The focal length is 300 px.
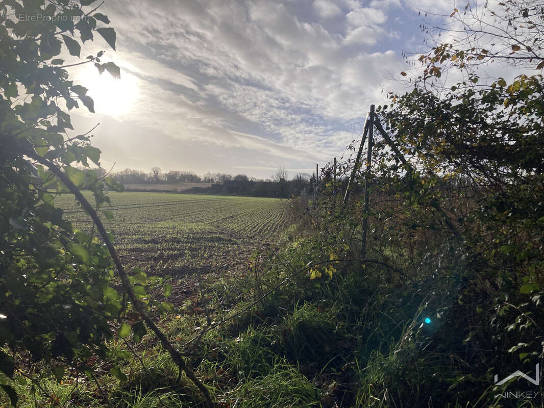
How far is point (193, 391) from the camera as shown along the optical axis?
258 cm

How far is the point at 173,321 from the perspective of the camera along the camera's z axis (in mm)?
4164

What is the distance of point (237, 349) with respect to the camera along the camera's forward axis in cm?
328

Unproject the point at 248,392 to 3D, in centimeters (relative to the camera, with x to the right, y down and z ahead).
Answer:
(-20, 162, 259)

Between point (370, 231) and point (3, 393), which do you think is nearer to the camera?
point (3, 393)

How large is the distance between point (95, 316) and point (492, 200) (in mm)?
3095

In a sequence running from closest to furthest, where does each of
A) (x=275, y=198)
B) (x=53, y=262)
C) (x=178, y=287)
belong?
(x=53, y=262) → (x=178, y=287) → (x=275, y=198)

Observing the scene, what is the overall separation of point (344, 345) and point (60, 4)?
3535mm

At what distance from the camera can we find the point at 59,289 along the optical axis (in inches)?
64.6

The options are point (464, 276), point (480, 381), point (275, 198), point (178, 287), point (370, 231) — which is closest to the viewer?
point (480, 381)

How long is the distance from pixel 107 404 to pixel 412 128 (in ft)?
13.5

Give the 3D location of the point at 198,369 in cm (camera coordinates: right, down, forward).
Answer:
(-74, 167, 304)

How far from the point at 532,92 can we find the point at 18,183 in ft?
11.6

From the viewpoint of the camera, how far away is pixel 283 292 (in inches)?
170

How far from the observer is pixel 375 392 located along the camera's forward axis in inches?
95.8

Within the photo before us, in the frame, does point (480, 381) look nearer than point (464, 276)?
Yes

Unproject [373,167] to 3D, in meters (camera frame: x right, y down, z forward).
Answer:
(1.44, -0.52, 4.31)

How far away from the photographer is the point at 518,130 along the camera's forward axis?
9.36ft

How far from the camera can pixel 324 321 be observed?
138 inches

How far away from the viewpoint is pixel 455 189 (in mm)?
3609

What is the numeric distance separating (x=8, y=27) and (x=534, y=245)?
3.91 meters

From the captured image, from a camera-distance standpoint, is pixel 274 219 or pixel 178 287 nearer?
pixel 178 287

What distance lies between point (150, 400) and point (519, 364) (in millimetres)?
2894
